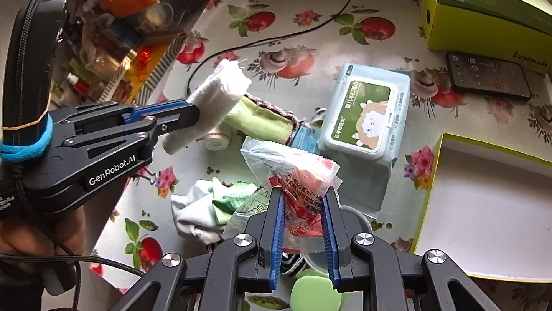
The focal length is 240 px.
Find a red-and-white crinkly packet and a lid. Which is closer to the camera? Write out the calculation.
Red-and-white crinkly packet: at (305, 176), depth: about 11.3 cm
Lid: at (359, 130), depth: about 23.7 cm
Comparison: 11.3 < 23.7
Closer to the camera: red-and-white crinkly packet
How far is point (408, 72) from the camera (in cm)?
33.0
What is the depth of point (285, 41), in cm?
41.9
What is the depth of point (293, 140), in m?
0.30
